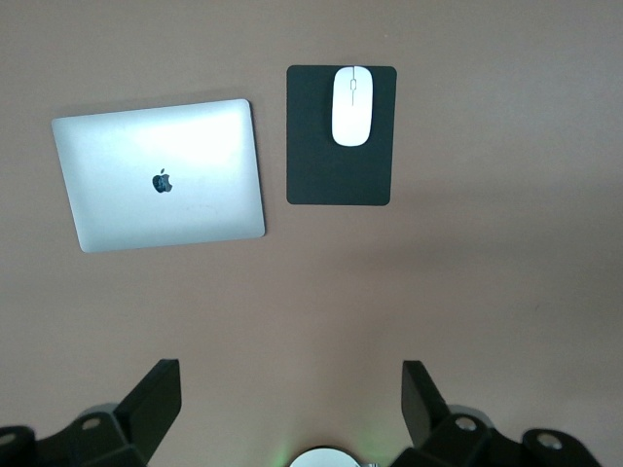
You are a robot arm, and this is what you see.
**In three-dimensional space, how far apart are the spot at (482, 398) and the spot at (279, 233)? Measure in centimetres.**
47.6

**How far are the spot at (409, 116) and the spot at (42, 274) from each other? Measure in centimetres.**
65.9

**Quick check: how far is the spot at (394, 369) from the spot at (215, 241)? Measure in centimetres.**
38.5

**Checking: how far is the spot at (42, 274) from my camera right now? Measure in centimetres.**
63.4

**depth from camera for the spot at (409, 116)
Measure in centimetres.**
57.8

